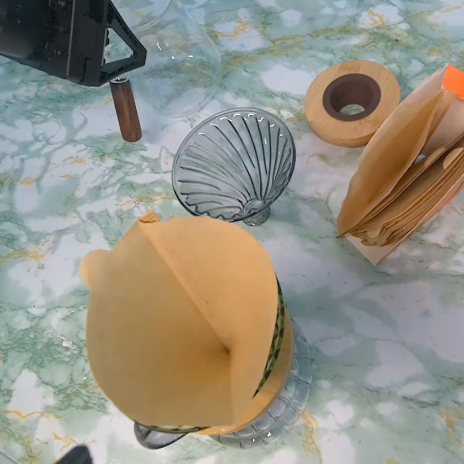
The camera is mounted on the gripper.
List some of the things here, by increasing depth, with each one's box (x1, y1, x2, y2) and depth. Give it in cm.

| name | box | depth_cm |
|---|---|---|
| brown paper coffee filter | [80, 213, 278, 426] | 21.9 |
| brown tape roll | [305, 60, 401, 147] | 39.7 |

